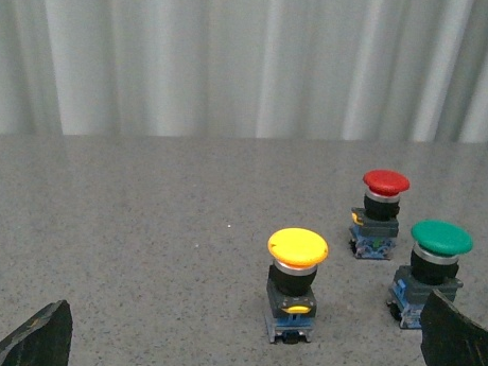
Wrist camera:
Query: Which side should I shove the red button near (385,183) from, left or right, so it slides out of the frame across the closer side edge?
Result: left
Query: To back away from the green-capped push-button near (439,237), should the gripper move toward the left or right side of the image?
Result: left
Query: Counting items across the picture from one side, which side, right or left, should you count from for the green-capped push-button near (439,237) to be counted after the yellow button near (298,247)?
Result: left
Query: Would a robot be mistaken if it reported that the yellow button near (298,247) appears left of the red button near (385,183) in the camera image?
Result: no
